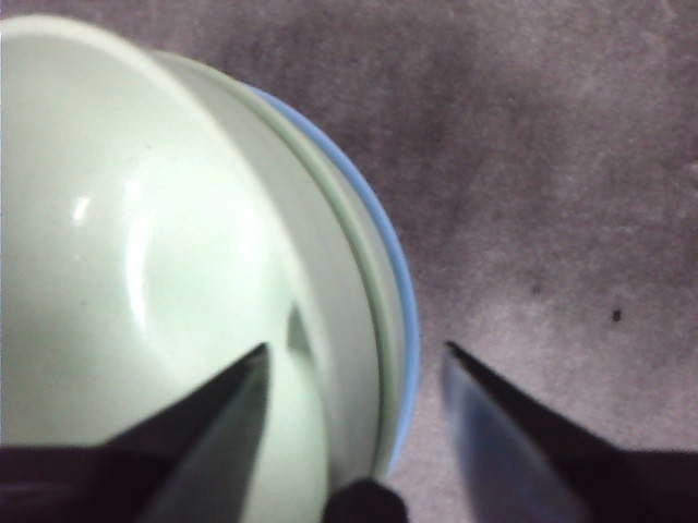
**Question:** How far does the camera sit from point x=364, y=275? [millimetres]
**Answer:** 93 mm

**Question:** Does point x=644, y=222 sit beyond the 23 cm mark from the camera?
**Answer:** no

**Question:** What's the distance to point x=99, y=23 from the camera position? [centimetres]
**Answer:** 19.1 cm

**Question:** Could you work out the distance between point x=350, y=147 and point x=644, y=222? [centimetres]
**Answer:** 9.3 cm

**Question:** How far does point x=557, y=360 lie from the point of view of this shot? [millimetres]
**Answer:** 157 mm

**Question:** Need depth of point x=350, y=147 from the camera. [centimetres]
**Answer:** 16.8 cm

